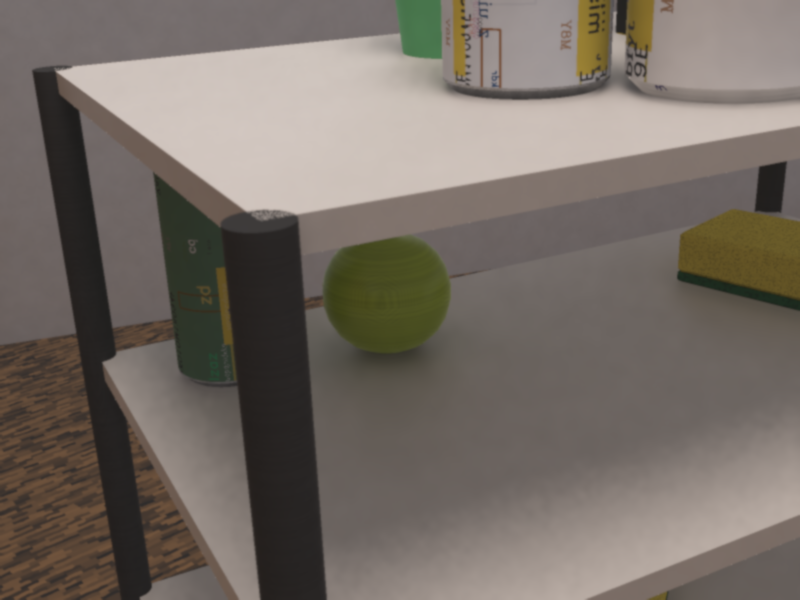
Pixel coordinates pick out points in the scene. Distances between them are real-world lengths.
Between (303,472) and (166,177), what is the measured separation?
0.114 m

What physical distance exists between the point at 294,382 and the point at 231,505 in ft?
0.559

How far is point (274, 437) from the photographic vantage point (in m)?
0.258

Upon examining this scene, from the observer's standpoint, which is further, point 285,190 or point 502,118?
point 502,118

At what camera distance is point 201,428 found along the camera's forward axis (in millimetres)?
468

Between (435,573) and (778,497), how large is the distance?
0.143 metres

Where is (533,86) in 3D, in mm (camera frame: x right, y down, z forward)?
(49, -78, 370)

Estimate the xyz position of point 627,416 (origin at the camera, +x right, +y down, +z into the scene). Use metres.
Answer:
(0.105, 0.054, 0.465)

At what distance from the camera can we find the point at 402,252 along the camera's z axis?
1.674 feet

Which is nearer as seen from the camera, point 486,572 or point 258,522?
point 258,522

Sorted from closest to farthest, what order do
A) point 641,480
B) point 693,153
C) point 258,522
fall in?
point 258,522 < point 693,153 < point 641,480

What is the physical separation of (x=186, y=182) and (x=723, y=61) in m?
0.186

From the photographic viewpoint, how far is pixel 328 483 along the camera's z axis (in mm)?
421

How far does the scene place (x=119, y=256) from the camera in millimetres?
4003

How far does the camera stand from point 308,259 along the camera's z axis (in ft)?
14.006

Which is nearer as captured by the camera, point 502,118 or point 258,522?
point 258,522

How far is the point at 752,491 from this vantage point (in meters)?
0.404

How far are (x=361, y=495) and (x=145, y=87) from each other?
0.640 feet

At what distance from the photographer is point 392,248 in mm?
511

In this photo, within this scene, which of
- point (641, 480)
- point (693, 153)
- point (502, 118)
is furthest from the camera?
point (641, 480)

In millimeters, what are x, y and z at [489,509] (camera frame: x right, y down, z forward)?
(35, 83, 399)

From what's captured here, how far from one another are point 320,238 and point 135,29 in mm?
3738

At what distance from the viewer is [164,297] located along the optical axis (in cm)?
412.1
